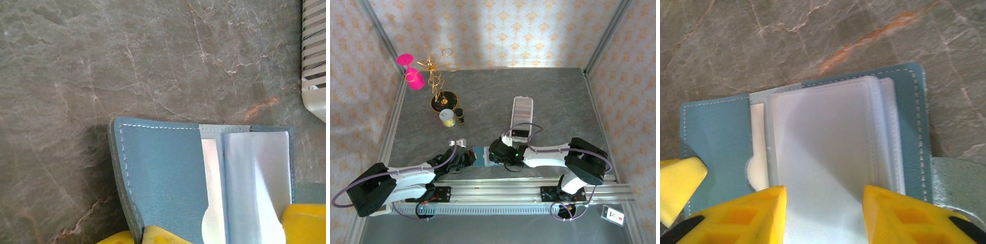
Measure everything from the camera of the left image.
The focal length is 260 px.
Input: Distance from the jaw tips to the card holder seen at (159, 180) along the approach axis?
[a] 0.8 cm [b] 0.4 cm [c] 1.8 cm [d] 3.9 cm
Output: [c] 1.8 cm
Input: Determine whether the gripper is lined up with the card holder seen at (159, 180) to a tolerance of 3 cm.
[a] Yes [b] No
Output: [a] Yes
